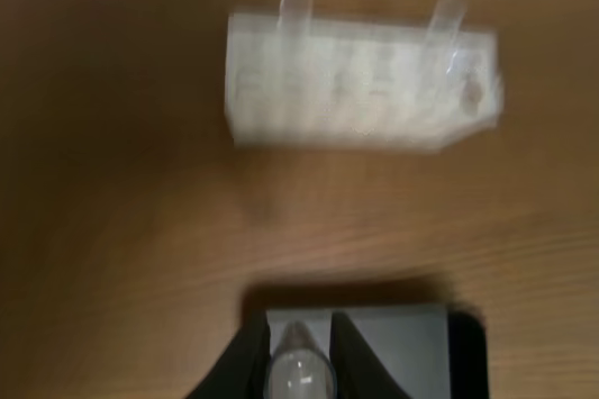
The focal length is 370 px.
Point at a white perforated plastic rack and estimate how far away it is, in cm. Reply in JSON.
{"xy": [339, 83], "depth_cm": 23.5}
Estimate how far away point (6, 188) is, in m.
0.289
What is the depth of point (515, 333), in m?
0.324
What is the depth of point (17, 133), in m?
0.294
